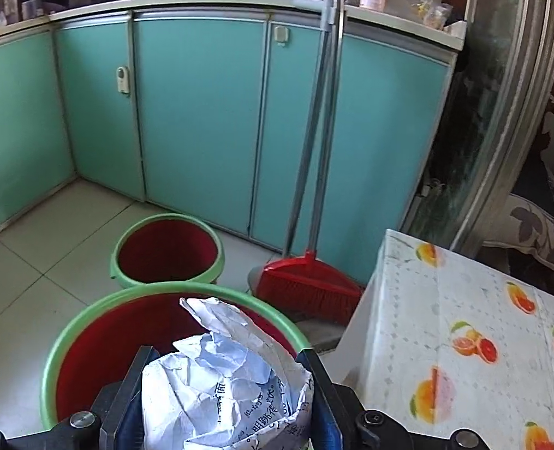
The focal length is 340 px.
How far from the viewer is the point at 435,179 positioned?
825 millimetres

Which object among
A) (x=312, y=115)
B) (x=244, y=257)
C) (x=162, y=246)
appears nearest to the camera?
(x=312, y=115)

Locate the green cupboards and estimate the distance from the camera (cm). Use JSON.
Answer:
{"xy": [199, 125], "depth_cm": 92.9}

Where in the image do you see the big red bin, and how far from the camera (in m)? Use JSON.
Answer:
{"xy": [68, 371], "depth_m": 0.242}

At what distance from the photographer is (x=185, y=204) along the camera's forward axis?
1.122m

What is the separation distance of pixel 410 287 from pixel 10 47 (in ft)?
4.329

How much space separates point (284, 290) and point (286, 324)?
0.534m

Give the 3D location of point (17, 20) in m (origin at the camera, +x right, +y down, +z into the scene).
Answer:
(-0.936, -0.853, 0.826)

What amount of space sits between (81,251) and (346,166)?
2.873 feet

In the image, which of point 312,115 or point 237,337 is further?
point 312,115

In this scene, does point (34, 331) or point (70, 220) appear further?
point (70, 220)

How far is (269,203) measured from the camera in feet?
3.224

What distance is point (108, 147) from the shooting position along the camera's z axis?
1113 mm

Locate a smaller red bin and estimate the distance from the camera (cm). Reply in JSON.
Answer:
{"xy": [167, 251], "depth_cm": 82.3}

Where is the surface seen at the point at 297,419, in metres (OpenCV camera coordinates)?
(0.007, 0.052, 0.080)

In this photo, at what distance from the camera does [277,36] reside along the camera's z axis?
2.324 feet

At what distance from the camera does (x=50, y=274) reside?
886 millimetres

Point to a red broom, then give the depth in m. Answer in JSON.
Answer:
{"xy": [308, 283], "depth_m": 0.821}

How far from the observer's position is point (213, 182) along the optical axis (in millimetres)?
1024

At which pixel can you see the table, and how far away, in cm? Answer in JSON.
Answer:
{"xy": [477, 371], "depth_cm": 33.2}

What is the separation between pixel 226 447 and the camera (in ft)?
0.219

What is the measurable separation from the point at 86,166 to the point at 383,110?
1151mm
